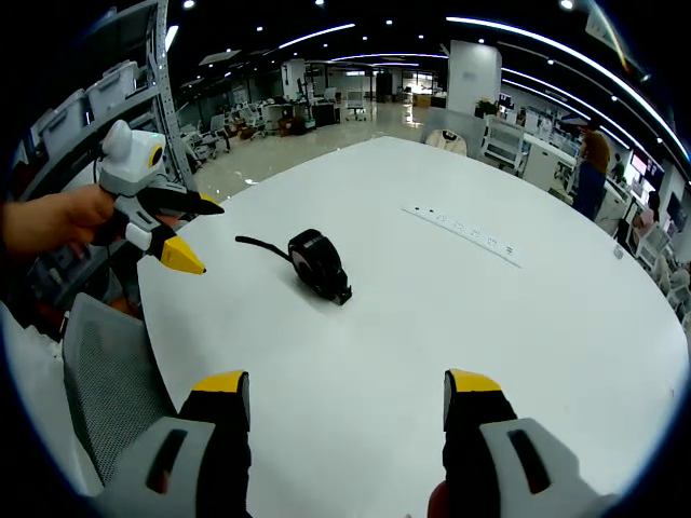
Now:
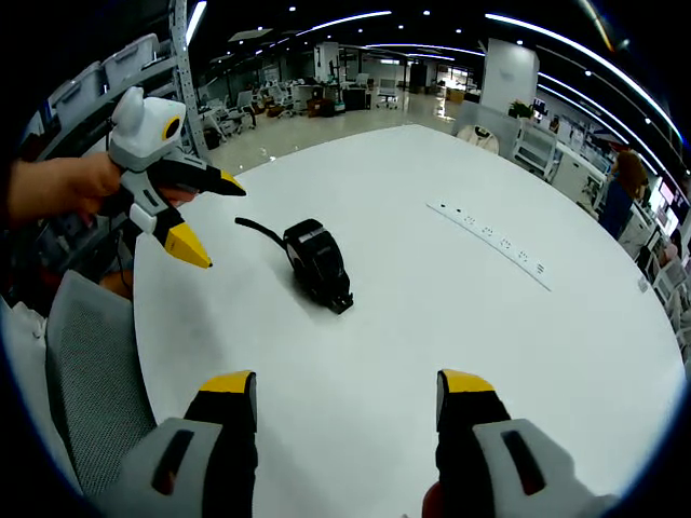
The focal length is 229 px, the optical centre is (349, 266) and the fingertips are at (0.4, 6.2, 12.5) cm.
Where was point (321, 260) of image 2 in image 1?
[323, 261]
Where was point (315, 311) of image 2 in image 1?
[321, 306]
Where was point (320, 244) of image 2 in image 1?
[321, 247]
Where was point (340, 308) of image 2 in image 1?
[342, 299]
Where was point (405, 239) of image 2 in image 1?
[388, 240]
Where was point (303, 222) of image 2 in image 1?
[305, 232]
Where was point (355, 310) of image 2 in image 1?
[355, 304]
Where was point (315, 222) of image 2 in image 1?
[315, 231]
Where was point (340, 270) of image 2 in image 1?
[339, 268]
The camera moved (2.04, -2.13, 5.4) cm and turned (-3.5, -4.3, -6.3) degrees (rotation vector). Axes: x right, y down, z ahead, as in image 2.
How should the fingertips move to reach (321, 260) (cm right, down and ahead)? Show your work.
Match in image 1: (323, 261)
Lens distortion: small
With the camera's turn undone = (323, 261) rotated by (3.5, 4.3, 6.3) degrees = (342, 245)
Shift in x = 342 - 321 = 21 px
Pixels from centre = 342 - 349 = -7 px
Depth = (focal length * move right - pixels from centre * move ahead) / shift = (229 * 2.04 - (-7) * 5.4) / 21 = (467.16 - (-37.8)) / 21 = 504.96 / 21 = 24.0 cm
Right of the camera = (x - centre x) * depth / focal length = (321 - 349) * 24.0 / 229 = -2.9 cm
Down from the camera = (y - centre y) * depth / focal length = (260 - 266) * 24.0 / 229 = -0.6 cm
Offset = (right, down, depth) - fingertips = (-2.9, -0.6, 24.0) - (0.4, 6.2, 12.5) = (-3.3, -6.8, 11.5) cm
Would the fingertips close on that exact spot? no
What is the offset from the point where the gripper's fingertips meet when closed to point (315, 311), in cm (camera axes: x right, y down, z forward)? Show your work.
Match in image 1: (321, 306)
Lens distortion: small
With the camera's turn undone = (321, 306) rotated by (3.5, 4.3, 6.3) degrees = (335, 289)
Shift in y = 289 - 311 = -22 px
Pixels from centre = 289 - 266 = 23 px
Depth = (focal length * move down - pixels from centre * move ahead) / shift = (229 * (-2.13) - 23 * 5.4) / (-22) = (-487.77 - 124.2) / (-22) = -611.97 / (-22) = 27.8 cm
Right of the camera: about -4.2 cm
Down from the camera: about 5.6 cm
Offset = (right, down, depth) - fingertips = (-4.2, 5.6, 27.8) - (0.4, 6.2, 12.5) = (-4.6, -0.6, 15.3) cm
Would the fingertips close on that exact spot? no
